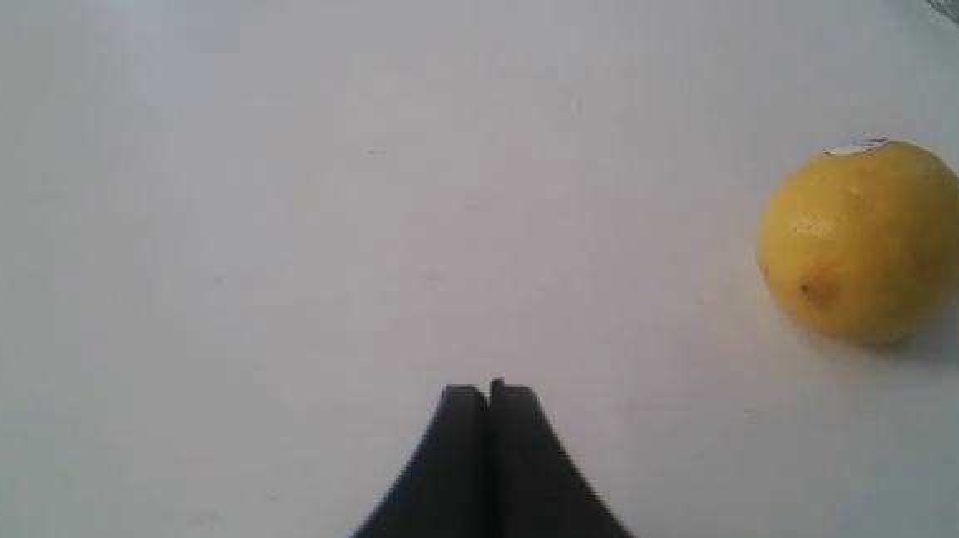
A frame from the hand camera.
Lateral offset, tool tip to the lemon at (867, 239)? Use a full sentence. To be in line with the lemon at (867, 239), the fingertips should slide 10.1 centimetres right.
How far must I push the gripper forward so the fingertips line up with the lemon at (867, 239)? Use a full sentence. The lemon at (867, 239) lies ahead of the gripper tips, along the gripper axis, by 10.0 centimetres.
